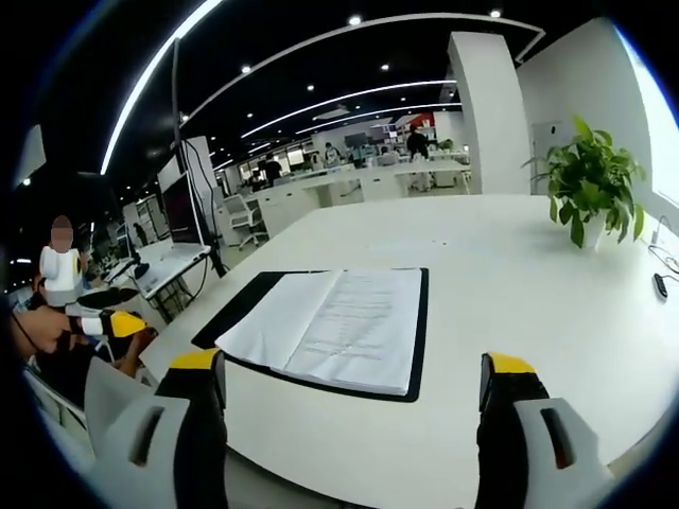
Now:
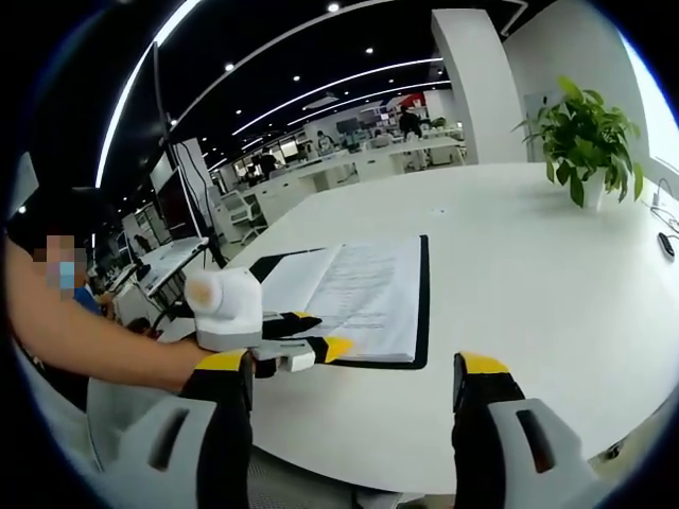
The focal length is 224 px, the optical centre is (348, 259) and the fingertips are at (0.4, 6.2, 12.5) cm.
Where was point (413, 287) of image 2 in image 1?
[410, 322]
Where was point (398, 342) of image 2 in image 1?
[393, 375]
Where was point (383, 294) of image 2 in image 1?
[381, 326]
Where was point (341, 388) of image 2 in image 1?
[335, 413]
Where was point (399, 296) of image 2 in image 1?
[396, 329]
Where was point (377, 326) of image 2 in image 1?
[373, 357]
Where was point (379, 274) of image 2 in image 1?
[378, 305]
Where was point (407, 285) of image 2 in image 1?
[405, 320]
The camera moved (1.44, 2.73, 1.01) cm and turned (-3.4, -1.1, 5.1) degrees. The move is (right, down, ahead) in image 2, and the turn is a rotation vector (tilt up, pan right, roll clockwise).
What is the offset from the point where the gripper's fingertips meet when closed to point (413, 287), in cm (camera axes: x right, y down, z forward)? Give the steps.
Same point in image 1: (410, 322)
Lens distortion: too large to triangulate
Depth by eye: about 33.2 cm
Right of the camera: about 9.9 cm
Down from the camera: about 4.4 cm
From the fingertips = (right, down, depth) - fingertips = (9.9, 4.4, 33.2) - (0.4, 6.2, 12.5) = (9.5, -1.8, 20.7) cm
Between the fingers? no
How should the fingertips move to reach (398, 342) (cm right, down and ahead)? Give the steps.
Same point in image 1: (393, 375)
Lens distortion: too large to triangulate
Depth by eye: about 25.3 cm
Right of the camera: about 6.0 cm
Down from the camera: about 10.1 cm
From the fingertips = (right, down, depth) - fingertips = (6.0, 10.1, 25.3) - (0.4, 6.2, 12.5) = (5.6, 3.9, 12.8) cm
Between the fingers? no
